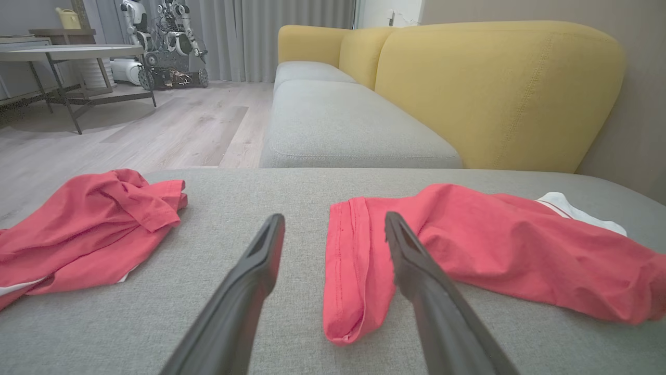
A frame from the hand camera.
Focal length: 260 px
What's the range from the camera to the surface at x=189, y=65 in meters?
2.87 m
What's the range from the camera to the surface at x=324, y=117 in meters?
0.80 m
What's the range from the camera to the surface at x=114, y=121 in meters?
1.73 m
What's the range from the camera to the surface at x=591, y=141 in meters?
0.67 m
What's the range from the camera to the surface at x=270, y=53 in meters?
3.34 m
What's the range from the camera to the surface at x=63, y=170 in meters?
1.12 m
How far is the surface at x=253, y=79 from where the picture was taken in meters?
3.47 m
